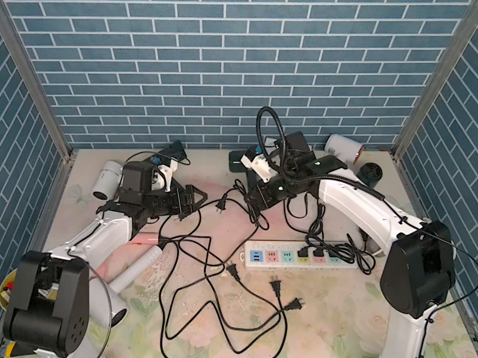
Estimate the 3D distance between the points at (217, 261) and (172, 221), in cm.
18.8
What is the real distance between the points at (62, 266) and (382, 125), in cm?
109.1
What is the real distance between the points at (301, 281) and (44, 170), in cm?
86.6
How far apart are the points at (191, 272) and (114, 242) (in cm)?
38.7
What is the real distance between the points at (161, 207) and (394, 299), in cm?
49.3
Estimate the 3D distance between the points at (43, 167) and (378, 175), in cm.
104.2
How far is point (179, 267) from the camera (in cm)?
95.1
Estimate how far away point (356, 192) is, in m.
0.60
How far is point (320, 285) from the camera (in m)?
0.93
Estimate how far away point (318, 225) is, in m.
1.01
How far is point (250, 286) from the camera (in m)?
0.92
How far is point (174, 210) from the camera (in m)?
0.82
